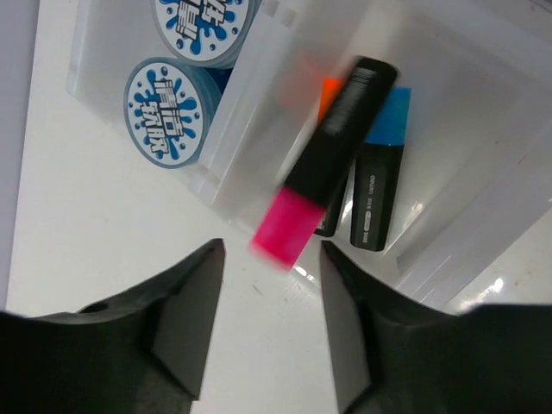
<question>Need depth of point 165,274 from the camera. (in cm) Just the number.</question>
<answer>10.3</answer>
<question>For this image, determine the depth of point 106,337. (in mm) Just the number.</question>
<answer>54</answer>
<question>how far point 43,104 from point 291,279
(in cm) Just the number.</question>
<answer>32.5</answer>
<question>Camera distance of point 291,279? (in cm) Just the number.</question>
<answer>28.1</answer>
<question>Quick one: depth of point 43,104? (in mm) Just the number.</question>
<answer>362</answer>
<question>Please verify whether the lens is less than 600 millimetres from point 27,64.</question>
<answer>Yes</answer>
